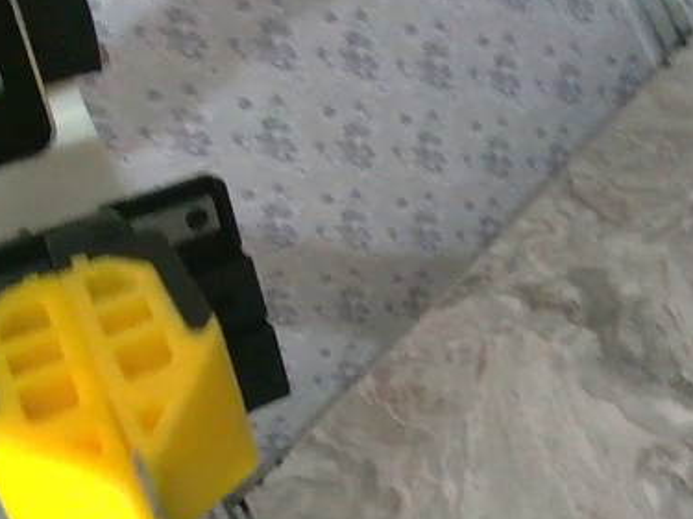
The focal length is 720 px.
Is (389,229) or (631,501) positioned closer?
(631,501)

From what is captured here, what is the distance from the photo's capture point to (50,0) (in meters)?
0.154

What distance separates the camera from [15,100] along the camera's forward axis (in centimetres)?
15.8

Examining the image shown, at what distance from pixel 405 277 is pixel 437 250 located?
0.157ft

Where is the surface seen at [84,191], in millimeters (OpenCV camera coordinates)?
(-68, -18, 186)

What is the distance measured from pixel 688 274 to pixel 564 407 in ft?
0.474

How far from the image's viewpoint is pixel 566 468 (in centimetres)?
52.6

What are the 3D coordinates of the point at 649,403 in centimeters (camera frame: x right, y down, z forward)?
(21.8, 10.4, 52.3)

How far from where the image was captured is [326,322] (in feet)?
2.617

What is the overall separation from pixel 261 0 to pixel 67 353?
1.993 feet

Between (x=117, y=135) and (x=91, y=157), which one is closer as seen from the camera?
(x=91, y=157)

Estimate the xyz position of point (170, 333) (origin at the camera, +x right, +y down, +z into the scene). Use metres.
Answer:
(-0.034, 0.014, 0.139)

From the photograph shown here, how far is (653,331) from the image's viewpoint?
566mm

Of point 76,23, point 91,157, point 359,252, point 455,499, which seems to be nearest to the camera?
point 76,23

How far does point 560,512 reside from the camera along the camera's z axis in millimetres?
504

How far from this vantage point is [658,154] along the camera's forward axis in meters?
0.711

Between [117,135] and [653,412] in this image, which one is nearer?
[653,412]

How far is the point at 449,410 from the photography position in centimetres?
64.0

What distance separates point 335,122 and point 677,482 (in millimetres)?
455

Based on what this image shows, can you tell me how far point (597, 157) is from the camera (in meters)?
0.767

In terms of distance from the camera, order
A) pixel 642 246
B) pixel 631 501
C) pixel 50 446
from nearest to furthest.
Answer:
pixel 50 446, pixel 631 501, pixel 642 246

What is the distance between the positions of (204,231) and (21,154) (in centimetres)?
5.2

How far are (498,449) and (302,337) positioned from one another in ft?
0.924
